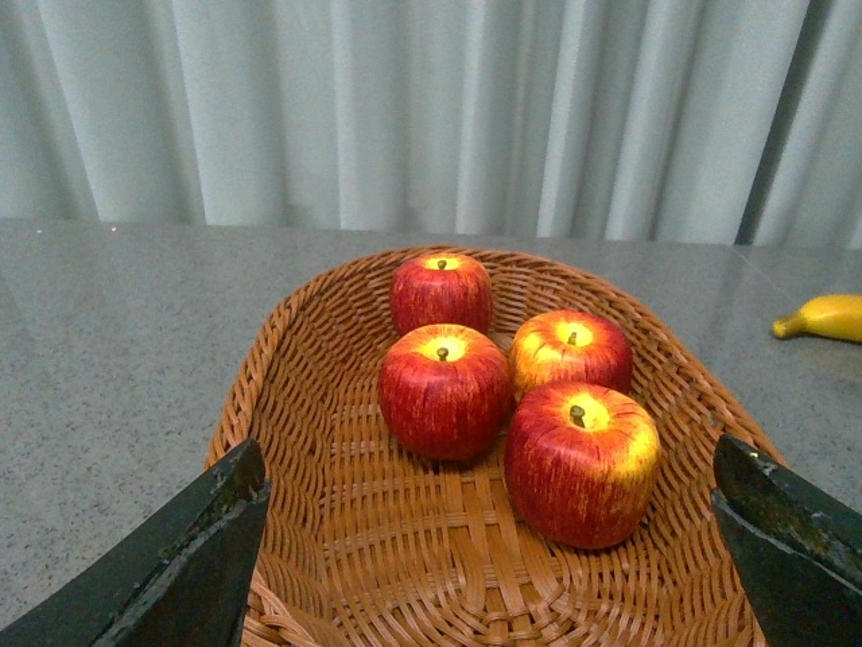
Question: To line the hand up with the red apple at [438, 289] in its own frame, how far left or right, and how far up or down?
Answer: Left by 0.1 inches and down by 3.0 inches

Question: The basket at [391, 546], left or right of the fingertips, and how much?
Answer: Left by 1.1 inches

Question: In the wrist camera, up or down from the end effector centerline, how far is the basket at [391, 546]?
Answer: Down by 5.4 inches

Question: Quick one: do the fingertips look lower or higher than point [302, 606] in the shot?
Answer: Higher

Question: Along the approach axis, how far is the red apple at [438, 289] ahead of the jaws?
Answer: 9.0 inches

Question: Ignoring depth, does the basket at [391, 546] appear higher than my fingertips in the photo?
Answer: No

